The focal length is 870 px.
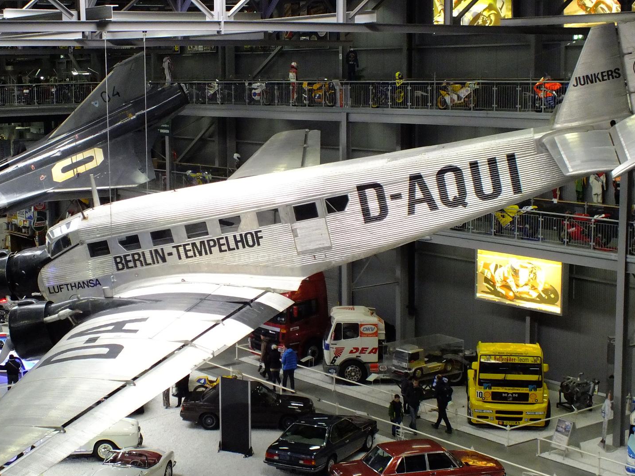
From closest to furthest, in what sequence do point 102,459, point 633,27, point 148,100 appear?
point 633,27
point 102,459
point 148,100

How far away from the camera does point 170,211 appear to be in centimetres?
1747

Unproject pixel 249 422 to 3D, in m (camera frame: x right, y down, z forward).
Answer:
(-1.55, 4.22, 19.69)

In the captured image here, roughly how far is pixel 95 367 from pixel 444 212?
720cm

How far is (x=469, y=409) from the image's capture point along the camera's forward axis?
73.1 feet

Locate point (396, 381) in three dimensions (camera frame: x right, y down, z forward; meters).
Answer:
(2.31, 4.18, 25.28)

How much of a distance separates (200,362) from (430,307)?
17.2 meters

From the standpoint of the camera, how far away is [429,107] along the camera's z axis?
26.7 m

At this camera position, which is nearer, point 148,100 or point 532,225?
point 532,225

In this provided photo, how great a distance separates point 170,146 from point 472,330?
16233mm

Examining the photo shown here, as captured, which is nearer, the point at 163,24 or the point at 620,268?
the point at 163,24

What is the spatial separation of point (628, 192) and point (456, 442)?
23.4 ft

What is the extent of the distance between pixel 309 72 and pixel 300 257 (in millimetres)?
18595

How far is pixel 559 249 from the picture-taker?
2304 cm

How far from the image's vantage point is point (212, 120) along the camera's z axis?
38.5m

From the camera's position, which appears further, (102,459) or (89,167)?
(89,167)

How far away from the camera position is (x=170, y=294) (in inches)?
658

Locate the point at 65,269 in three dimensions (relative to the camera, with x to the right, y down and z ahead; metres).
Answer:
(-5.26, 0.66, 17.95)

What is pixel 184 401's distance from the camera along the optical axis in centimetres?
2183

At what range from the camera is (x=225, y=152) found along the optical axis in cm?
3819

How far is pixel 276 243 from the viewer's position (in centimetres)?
1722

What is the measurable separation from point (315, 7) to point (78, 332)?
21712 mm

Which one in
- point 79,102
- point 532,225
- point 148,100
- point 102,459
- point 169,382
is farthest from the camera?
point 79,102
